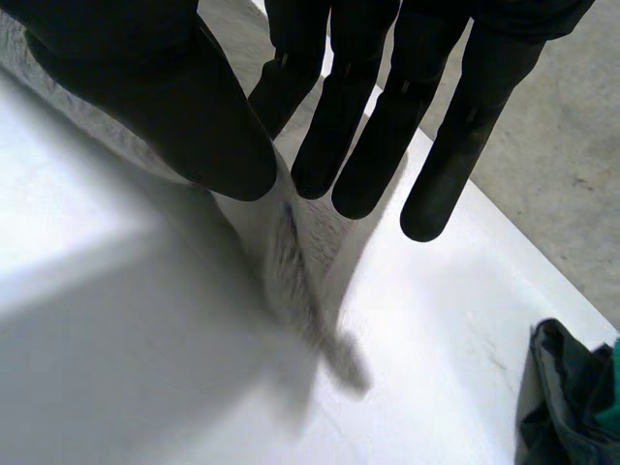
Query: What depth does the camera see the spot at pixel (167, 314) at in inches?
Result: 6 inches
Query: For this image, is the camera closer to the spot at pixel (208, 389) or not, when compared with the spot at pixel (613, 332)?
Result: Yes
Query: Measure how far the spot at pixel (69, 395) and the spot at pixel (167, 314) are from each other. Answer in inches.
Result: 2 inches
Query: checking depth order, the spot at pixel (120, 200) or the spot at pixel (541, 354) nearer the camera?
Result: The spot at pixel (120, 200)
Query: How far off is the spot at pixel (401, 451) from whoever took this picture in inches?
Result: 7 inches
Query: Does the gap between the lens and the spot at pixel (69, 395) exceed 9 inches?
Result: No
